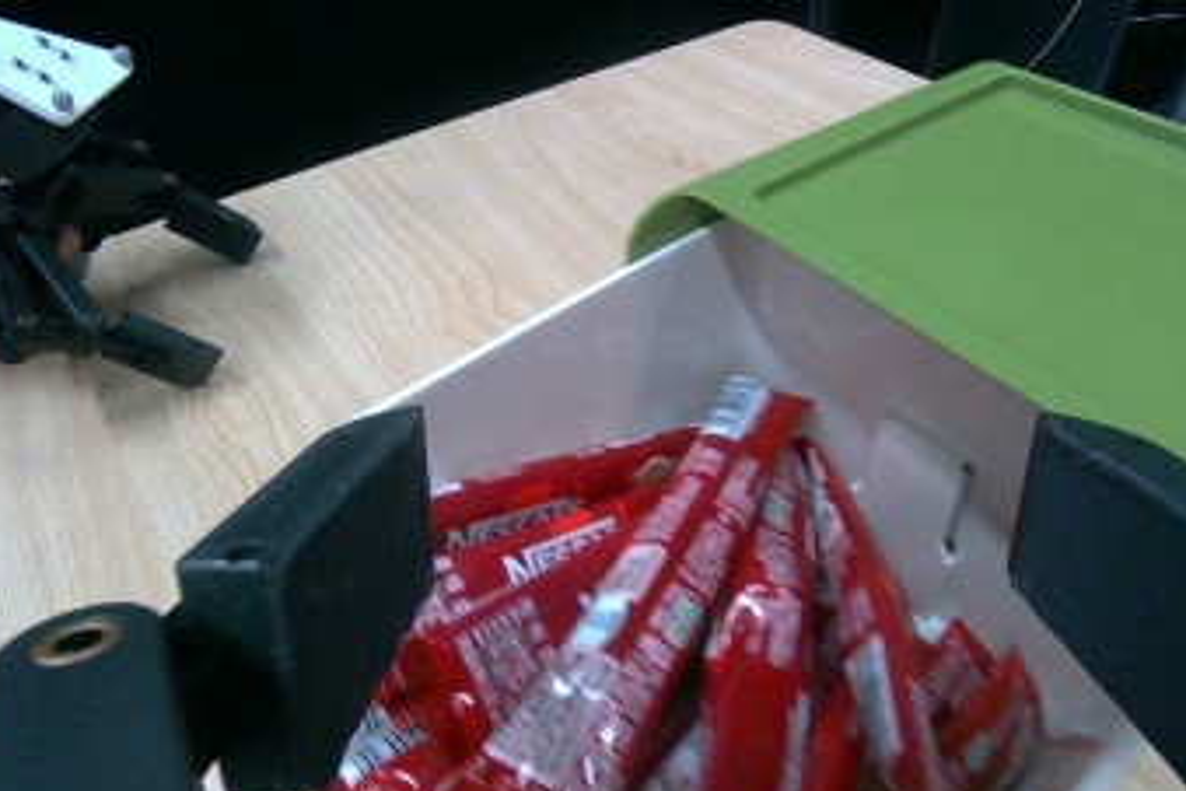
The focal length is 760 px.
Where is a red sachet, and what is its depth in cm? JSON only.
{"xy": [558, 768], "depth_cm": 12.5}
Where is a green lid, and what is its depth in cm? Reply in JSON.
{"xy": [1149, 271], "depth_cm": 16.4}
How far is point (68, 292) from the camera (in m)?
0.291
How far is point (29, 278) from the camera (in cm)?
28.8
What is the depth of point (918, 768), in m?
0.122
